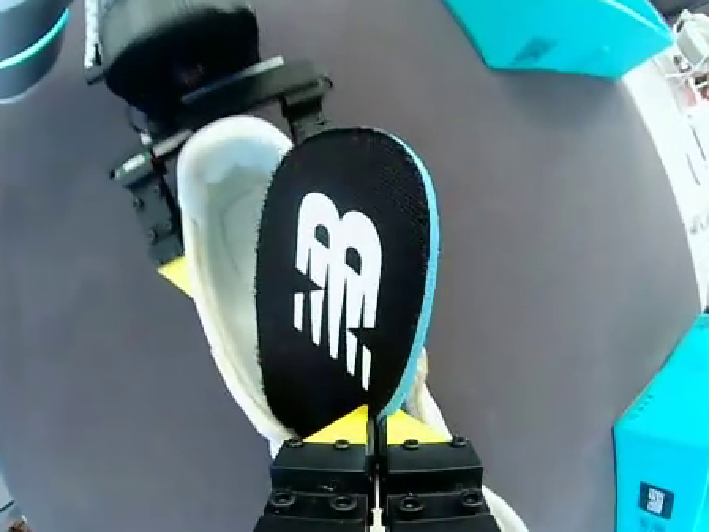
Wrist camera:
What depth would a depth sensor at the camera report for point (472, 425) in cm? Just the number.
22.7

What is the distance between the camera and the black insole near (341, 278) in cm? Just the number.
10.8

Which is at a greater distance from the camera, point (357, 153) or point (599, 277)?
point (599, 277)

Now find how far the black insole near (341, 278) is from point (191, 491). [cm] Just the number.
21.3

From where this photo was taken, how far away is point (297, 43) in cm? Just the number.
24.3

